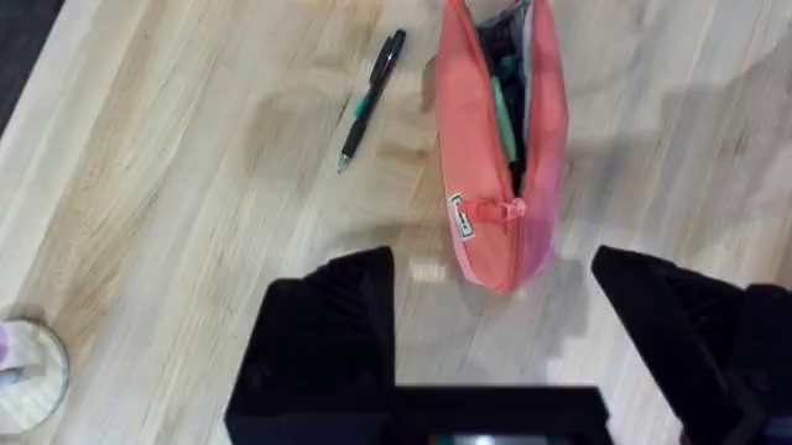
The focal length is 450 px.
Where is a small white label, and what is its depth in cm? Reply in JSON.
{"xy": [463, 221], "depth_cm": 34.9}
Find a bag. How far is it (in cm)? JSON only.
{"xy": [501, 192], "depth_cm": 31.6}
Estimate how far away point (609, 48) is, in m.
0.404
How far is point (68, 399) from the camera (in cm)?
41.2
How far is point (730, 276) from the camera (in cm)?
37.4
